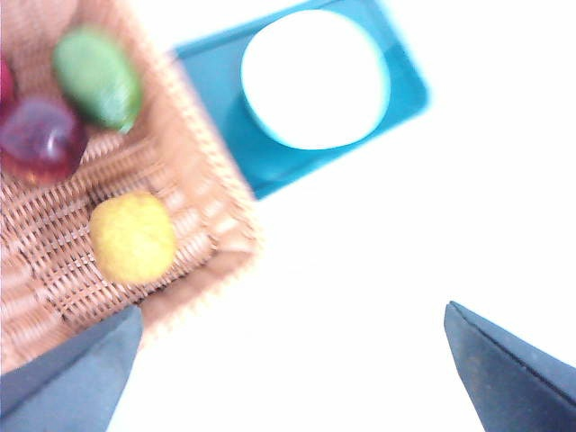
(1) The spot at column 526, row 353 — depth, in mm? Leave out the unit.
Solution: 90
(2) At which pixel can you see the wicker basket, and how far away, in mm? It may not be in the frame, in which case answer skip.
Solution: column 54, row 233, 329 mm
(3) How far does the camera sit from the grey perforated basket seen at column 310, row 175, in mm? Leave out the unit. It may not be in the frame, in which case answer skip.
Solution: skip
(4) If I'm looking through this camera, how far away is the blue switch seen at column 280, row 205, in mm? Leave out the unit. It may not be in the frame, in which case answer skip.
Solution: skip
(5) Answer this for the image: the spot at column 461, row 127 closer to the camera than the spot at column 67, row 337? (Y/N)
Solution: N
